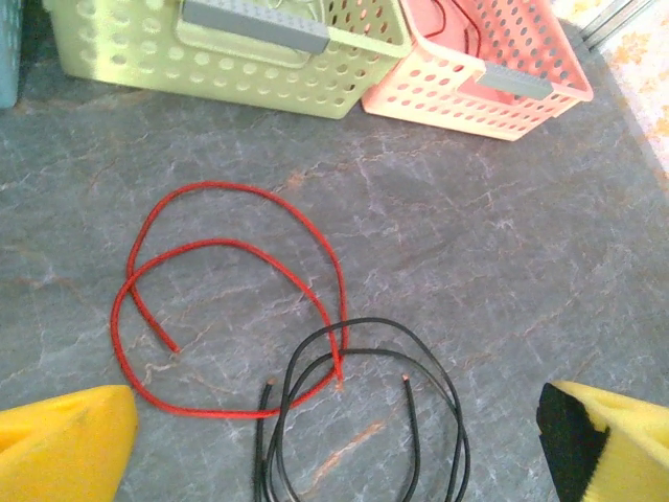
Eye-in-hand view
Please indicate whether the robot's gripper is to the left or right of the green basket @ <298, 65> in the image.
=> Right
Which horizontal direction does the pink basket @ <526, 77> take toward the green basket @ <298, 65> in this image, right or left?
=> Left
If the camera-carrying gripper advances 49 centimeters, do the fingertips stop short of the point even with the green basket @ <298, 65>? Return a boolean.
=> False
